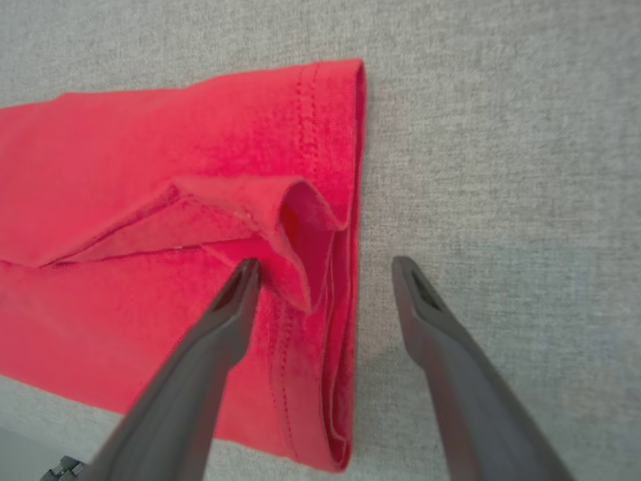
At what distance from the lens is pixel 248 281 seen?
9.1 cm

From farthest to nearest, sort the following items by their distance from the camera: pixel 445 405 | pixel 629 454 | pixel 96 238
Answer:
pixel 96 238 > pixel 629 454 > pixel 445 405

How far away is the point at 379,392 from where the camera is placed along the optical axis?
113 millimetres

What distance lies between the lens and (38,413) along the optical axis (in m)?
0.19

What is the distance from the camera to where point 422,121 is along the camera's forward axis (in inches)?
4.08

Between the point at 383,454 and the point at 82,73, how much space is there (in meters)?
0.21

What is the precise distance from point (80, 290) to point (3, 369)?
0.10 m

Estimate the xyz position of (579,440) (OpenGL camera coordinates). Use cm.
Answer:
(7.6, -5.9, -9.5)

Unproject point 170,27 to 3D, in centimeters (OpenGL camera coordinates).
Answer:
(-6.2, 8.9, -13.3)

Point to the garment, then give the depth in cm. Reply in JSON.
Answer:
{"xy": [86, 173], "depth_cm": 12.6}

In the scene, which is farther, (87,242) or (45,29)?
(45,29)

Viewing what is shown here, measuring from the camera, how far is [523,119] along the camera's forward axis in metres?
0.10

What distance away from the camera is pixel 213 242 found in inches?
4.46

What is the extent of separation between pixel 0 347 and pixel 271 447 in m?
0.17

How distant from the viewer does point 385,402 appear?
112mm

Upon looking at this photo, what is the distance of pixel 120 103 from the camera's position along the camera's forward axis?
122mm

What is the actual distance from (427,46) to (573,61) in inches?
1.60
